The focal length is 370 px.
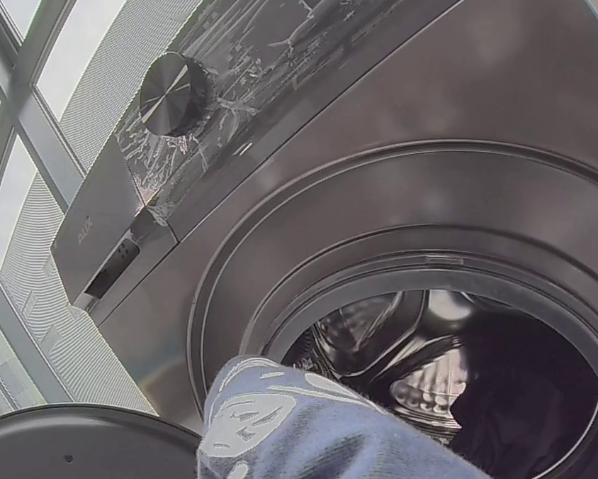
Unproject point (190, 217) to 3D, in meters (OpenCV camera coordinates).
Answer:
(-0.083, -0.018, 0.278)

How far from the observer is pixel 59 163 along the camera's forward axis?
53.59 inches

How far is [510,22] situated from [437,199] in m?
0.104

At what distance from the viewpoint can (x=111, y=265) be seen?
33.3 cm

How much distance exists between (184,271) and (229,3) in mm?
207

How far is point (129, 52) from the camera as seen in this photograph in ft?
3.904

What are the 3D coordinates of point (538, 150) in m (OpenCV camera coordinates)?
(0.126, -0.049, 0.179)

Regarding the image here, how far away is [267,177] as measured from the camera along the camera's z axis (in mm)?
245

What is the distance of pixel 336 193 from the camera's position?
0.772 feet

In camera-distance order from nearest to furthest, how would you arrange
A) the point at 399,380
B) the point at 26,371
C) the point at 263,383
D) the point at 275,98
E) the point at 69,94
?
the point at 263,383 → the point at 275,98 → the point at 399,380 → the point at 69,94 → the point at 26,371

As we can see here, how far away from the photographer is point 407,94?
7.75 inches

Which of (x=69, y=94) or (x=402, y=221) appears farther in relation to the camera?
(x=69, y=94)

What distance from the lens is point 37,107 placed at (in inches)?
56.15

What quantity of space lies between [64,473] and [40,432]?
0.046 metres

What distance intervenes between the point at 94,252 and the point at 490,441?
49.2cm

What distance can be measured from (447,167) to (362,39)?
0.276 ft

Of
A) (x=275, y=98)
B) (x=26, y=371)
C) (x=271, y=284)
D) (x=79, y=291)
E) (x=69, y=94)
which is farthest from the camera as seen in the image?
(x=26, y=371)

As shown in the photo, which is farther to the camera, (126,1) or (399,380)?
(126,1)

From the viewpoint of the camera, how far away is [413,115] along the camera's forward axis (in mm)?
199

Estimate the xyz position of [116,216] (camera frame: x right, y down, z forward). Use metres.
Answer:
(-0.162, -0.024, 0.308)

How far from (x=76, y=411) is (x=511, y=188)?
397 millimetres

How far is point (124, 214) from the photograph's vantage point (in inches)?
11.91

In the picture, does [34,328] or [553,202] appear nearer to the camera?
[553,202]
